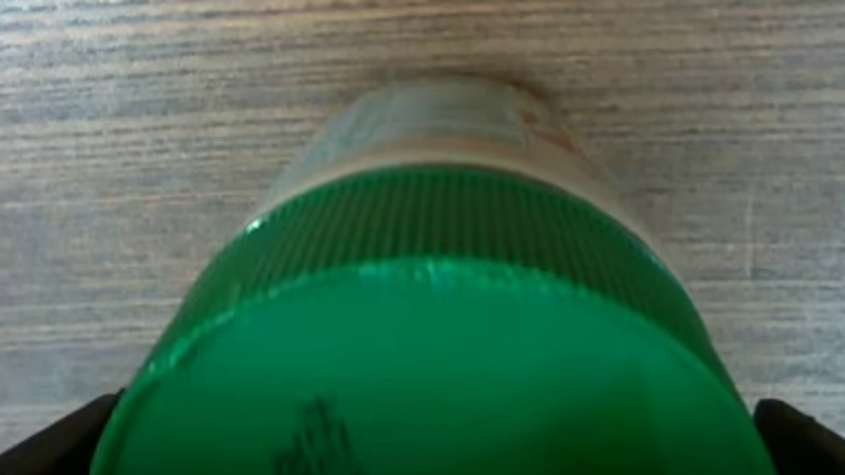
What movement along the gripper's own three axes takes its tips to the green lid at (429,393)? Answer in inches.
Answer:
Left by 0.0 inches; up by 1.1 inches; back by 0.9 inches.
